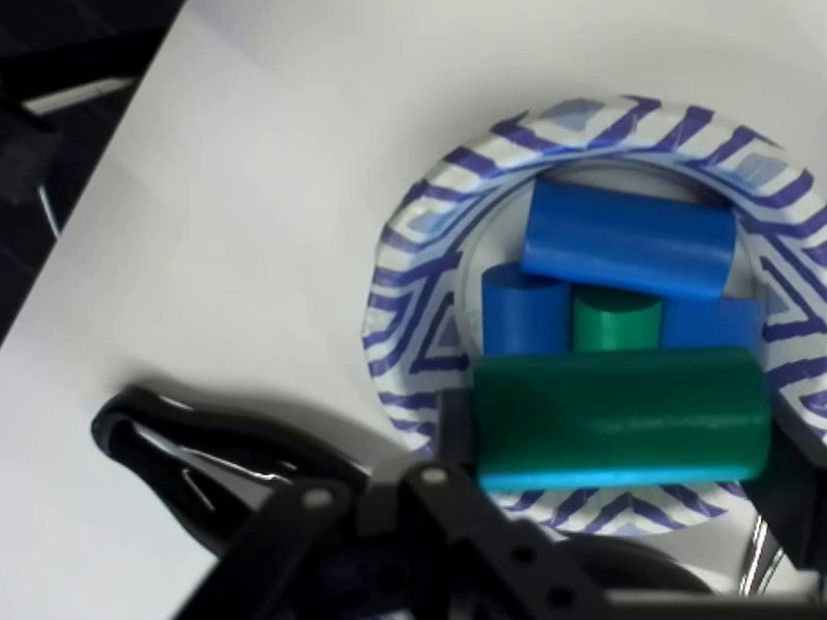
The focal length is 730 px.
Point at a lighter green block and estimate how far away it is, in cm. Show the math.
Position in the image: (617, 322)
Edges: (572, 319), (660, 323)
Apparent size = sqrt((660 - 572)^2 + (323 - 319)^2) = 88 px
Physical size ≈ 2.7 cm
Depth = focal length * physical size / apparent size = 730 * 2.7 / 88 = 22.4 cm
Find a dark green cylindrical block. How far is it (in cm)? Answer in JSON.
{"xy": [617, 402], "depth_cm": 15.8}
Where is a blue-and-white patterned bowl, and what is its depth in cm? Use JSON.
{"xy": [810, 251], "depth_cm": 20.6}
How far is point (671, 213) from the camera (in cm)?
21.6
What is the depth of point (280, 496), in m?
0.116
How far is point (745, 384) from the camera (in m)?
0.159
